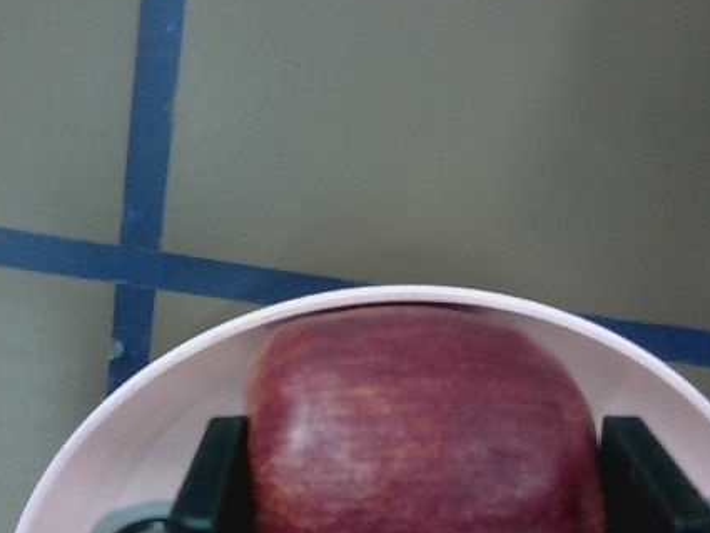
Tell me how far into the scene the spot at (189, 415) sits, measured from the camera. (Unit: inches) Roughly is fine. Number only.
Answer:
7
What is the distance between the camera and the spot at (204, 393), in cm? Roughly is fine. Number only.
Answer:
18
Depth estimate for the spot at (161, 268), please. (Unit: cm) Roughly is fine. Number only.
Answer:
19
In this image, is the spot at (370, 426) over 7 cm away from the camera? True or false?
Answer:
True
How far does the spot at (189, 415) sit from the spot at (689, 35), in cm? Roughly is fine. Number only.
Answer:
15
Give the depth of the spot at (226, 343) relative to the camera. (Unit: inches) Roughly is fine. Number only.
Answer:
7
